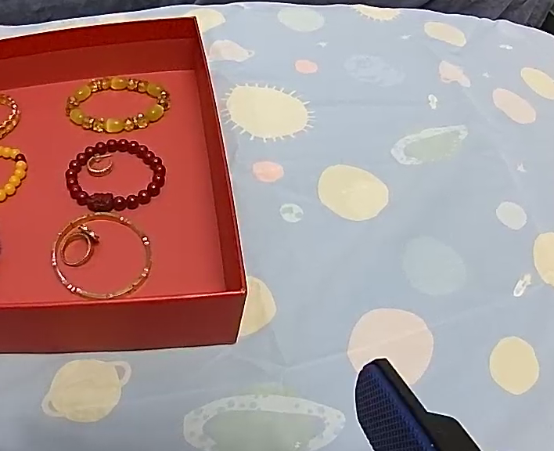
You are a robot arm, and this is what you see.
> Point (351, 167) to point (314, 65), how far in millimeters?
126
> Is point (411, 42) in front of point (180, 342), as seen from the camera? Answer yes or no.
no
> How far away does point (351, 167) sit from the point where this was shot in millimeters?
328
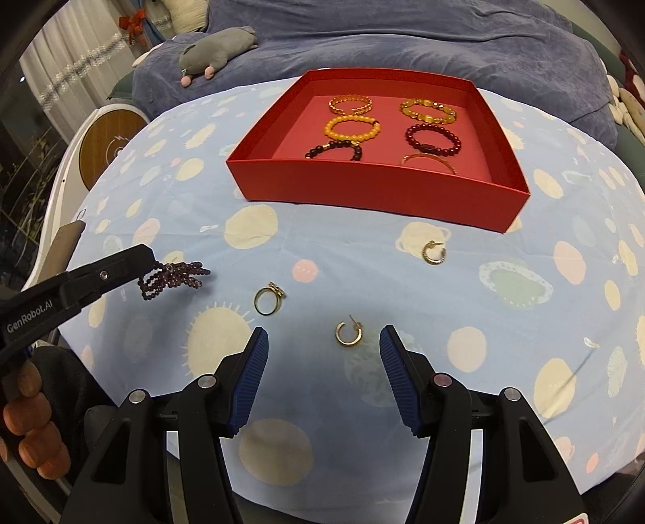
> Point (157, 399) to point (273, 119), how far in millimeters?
278
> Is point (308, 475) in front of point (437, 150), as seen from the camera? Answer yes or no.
yes
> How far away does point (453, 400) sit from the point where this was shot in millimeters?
63
